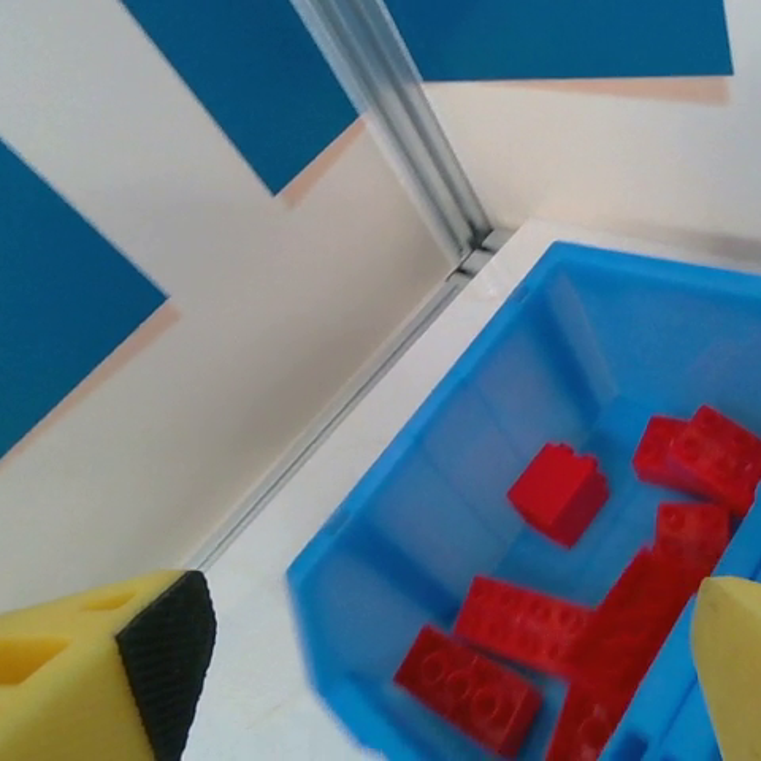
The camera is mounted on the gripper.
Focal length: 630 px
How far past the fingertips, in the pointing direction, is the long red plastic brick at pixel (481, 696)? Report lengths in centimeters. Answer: 11.5 cm
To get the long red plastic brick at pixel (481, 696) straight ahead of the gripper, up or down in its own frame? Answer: down
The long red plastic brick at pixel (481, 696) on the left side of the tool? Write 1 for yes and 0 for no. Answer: 0
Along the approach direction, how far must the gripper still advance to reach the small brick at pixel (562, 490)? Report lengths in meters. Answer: 0.187 m
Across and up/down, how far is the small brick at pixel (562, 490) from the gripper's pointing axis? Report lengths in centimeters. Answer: 5.8 cm to the right and 11.8 cm down
